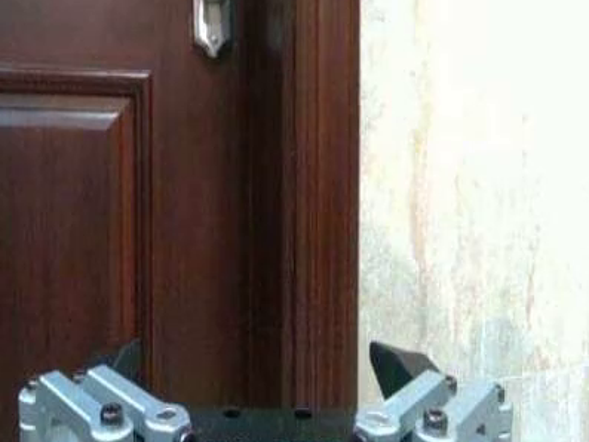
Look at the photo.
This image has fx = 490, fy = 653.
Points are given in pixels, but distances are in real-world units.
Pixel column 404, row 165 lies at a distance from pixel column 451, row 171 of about 6.2cm.
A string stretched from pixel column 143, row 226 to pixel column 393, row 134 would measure 28.5cm.
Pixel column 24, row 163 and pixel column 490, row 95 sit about 52.0cm from each other.
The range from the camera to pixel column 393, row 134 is 53.0cm.
